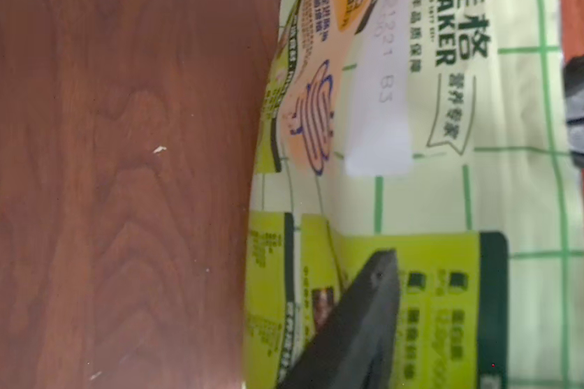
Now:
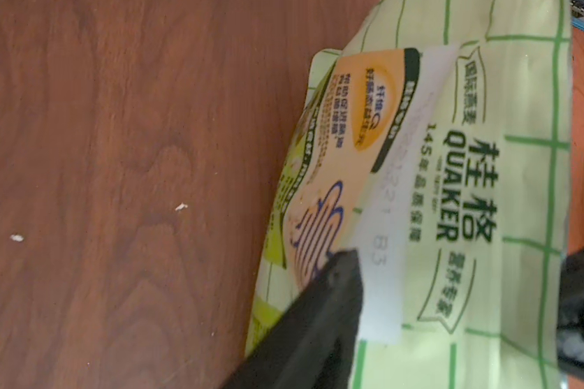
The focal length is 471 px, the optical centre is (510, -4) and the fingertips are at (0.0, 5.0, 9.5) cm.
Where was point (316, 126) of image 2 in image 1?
[298, 31]
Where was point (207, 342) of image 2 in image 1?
[203, 278]
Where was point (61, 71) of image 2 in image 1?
[14, 22]
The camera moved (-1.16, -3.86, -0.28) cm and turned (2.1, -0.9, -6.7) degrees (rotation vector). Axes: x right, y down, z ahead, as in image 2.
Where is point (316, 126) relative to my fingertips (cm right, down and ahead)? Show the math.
In image 1: (298, 31)
Lens distortion: small
Corrected for the turn = (298, 31) rotated by (-2.1, 0.9, 6.7) degrees = (303, 24)
Parallax in y = 24 - 126 = -102 px
Pixels from centre = 24 - (-4) = 28 px
Depth = (focal length × move down - pixels from centre × move ahead) / parallax = (471 × (-3.86) - 28 × (-0.28)) / (-102) = (-1818.06 - (-7.84)) / (-102) = -1810.22 / (-102) = 17.7 cm
Right of the camera ≈ -7.3 cm
Down from the camera ≈ 4.5 cm
From the fingertips = (right, down, depth) - fingertips = (-7.3, 4.5, 17.7) - (0.0, 5.0, 9.5) = (-7.3, -0.5, 8.2) cm
Between the fingers? no
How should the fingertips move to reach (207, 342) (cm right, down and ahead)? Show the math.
In image 1: (203, 278)
Lens distortion: small
Corrected for the turn = (203, 278) rotated by (-2.1, 0.9, 6.7) degrees = (175, 261)
Parallax in y = 261 - 342 = -81 px
Pixels from centre = 261 - (-4) = 265 px
Depth = (focal length × move down - pixels from centre × move ahead) / parallax = (471 × (-3.86) - 265 × (-0.28)) / (-81) = (-1818.06 - (-74.2)) / (-81) = -1743.86 / (-81) = 21.5 cm
Right of the camera ≈ -13.8 cm
Down from the camera ≈ 14.8 cm
From the fingertips = (right, down, depth) - fingertips = (-13.8, 14.8, 21.5) - (0.0, 5.0, 9.5) = (-13.8, 9.8, 12.0) cm
Between the fingers? no
